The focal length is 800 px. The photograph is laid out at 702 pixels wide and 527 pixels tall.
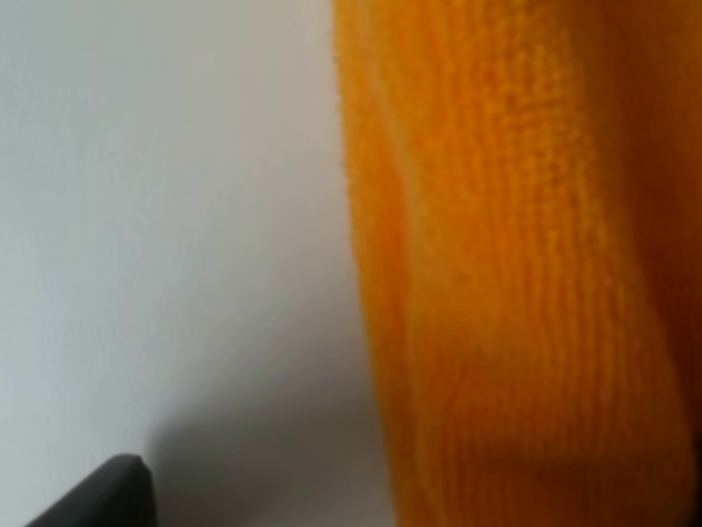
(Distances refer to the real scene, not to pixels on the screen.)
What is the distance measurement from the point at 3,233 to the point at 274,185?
0.132 ft

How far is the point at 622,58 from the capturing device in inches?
4.06

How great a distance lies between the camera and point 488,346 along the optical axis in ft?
0.307

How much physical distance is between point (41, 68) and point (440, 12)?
0.199 ft

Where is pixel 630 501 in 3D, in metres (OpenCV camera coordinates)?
(0.033, 0.028, 0.092)

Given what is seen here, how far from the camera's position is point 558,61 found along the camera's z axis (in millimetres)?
89

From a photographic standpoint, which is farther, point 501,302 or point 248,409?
point 248,409

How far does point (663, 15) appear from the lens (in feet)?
0.342

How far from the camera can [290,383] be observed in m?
0.122

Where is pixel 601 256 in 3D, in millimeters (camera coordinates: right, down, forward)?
(28, -1, 89)

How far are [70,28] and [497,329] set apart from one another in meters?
0.074

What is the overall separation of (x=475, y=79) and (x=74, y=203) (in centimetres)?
6.3

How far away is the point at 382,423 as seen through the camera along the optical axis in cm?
11.7

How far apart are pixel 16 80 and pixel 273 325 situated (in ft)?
0.167

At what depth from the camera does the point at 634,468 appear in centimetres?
9.1

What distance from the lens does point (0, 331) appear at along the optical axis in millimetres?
122

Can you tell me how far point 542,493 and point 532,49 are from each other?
5.0cm

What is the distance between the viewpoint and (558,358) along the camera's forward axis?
8.9 centimetres

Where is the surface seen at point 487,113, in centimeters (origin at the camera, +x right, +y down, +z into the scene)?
(1.5, -1.7, 8.9)

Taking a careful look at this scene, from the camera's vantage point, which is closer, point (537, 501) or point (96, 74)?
point (537, 501)

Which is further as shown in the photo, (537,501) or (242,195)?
(242,195)
